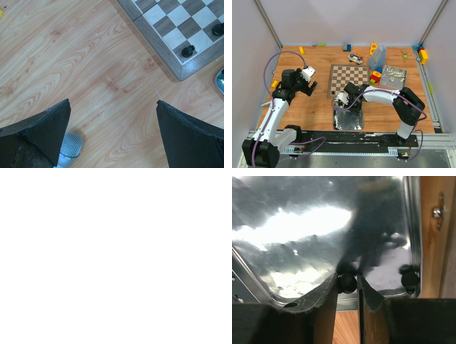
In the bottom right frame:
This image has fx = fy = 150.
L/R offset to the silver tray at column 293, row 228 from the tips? 4.5 cm left, more or less.
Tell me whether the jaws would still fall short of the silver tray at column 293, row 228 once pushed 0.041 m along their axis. no
